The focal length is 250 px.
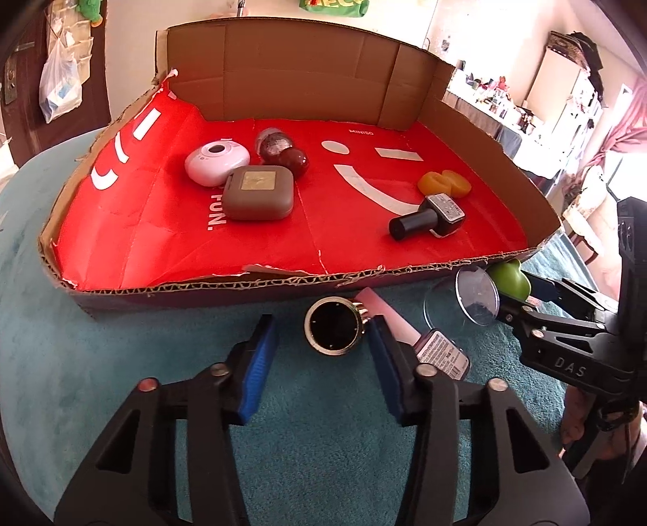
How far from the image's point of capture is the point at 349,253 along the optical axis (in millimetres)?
162

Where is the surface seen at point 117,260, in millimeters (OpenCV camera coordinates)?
(-114, 1, 105)

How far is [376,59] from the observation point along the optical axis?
0.24m

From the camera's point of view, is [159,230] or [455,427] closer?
[455,427]

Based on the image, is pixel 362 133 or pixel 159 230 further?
pixel 362 133

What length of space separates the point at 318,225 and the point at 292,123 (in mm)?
186

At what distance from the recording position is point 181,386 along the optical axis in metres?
0.07

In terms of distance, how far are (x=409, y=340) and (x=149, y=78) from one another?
329mm

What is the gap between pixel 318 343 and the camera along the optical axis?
0.361 feet

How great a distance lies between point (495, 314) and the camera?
0.12 metres

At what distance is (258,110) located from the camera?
0.877 ft

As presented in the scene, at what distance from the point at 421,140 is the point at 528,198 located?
0.18 metres

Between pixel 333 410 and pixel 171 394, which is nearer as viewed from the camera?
pixel 171 394

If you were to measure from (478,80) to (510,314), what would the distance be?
6.204 ft

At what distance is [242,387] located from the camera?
0.07 metres

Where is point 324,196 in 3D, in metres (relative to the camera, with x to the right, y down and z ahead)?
(0.003, -0.049, 0.193)

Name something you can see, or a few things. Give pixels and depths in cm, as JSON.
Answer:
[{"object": "cardboard tray", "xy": [283, 285], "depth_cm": 9.6}, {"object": "teal rug", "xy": [121, 344], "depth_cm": 9.7}]

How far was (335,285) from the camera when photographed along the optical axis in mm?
110
